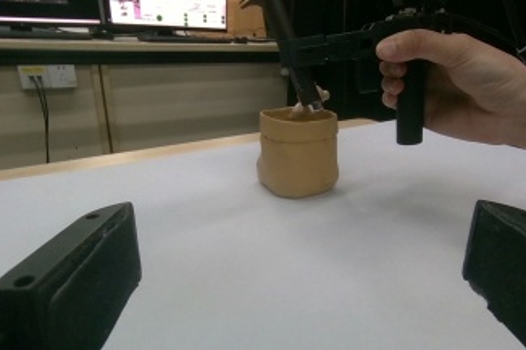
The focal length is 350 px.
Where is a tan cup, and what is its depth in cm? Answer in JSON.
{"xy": [297, 173], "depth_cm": 33.4}
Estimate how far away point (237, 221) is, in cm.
30.3
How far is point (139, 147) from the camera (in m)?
1.539
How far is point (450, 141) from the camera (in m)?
0.563
